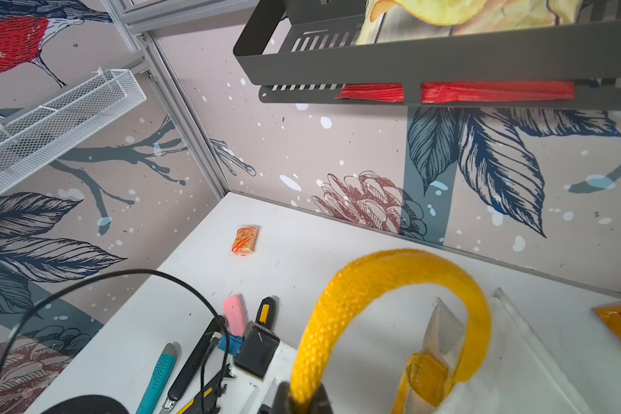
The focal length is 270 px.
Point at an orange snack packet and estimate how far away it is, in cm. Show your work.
Pixel: (244, 243)
Opposite edges: (241, 255), (247, 225)
Size in pixels = √((247 - 241)² + (255 - 225)²) = 31 px
Actual size ≈ 7.5 cm
Depth = focal length × actual size / size in pixels = 270 × 7.5 / 31 = 65.3 cm
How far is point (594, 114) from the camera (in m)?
0.331
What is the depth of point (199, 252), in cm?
68.4
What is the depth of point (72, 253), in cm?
60.1
